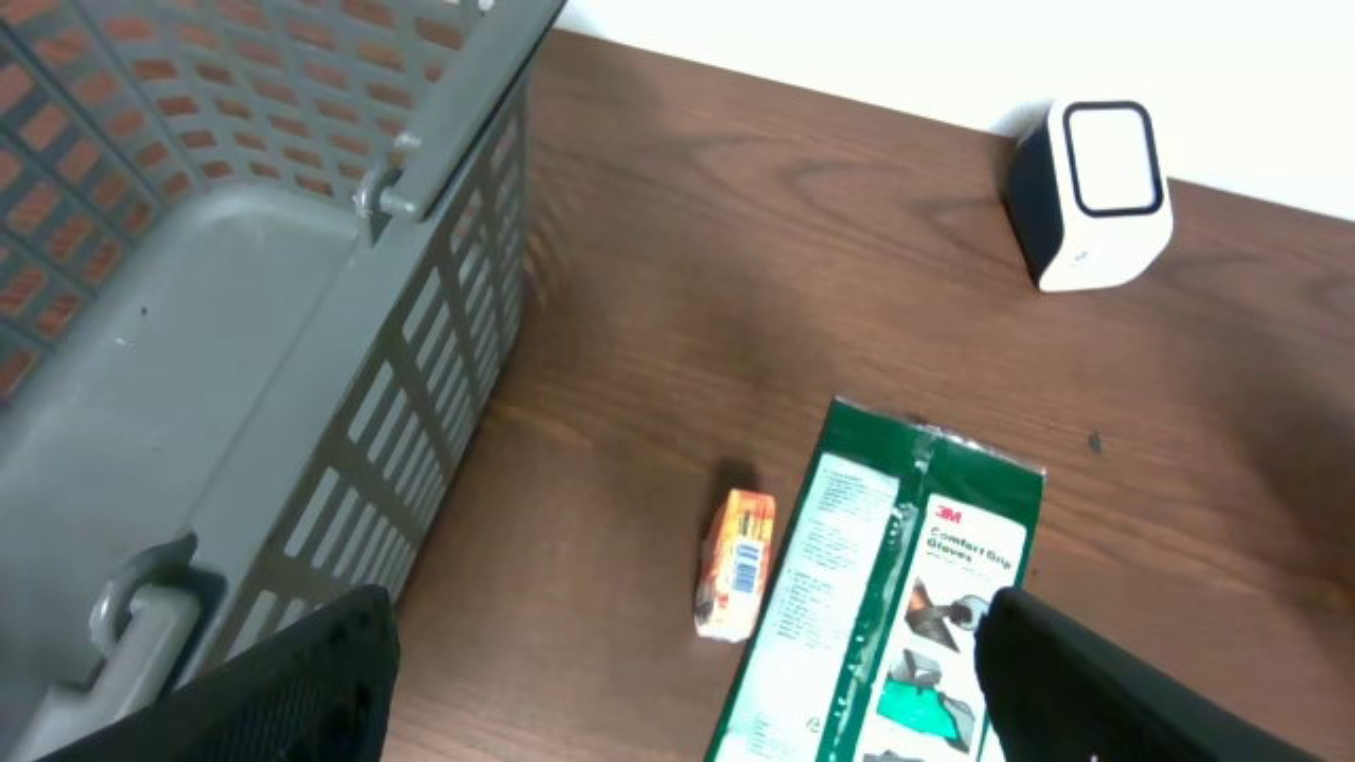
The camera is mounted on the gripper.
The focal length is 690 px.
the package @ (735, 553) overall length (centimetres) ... 7.8
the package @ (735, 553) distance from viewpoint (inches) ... 14.3
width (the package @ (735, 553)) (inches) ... 1.3
